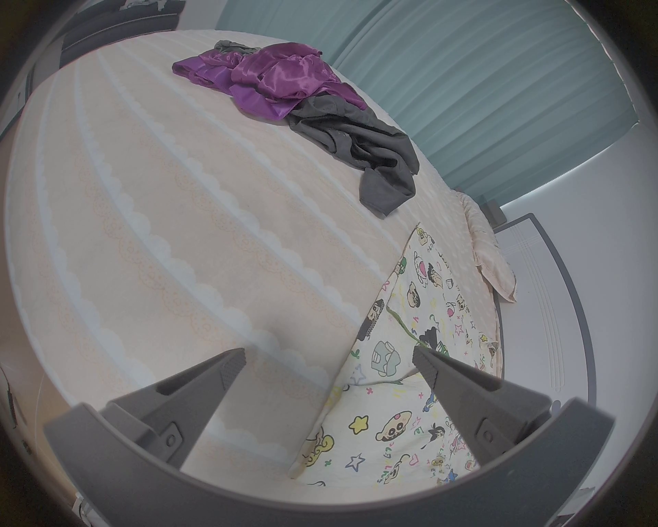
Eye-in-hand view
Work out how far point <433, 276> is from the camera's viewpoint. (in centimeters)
33.0 cm
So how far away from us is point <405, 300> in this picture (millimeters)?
240 mm
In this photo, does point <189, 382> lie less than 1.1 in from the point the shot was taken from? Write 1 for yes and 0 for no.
0
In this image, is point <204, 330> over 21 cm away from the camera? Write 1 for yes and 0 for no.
0
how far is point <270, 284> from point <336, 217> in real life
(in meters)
0.127 m
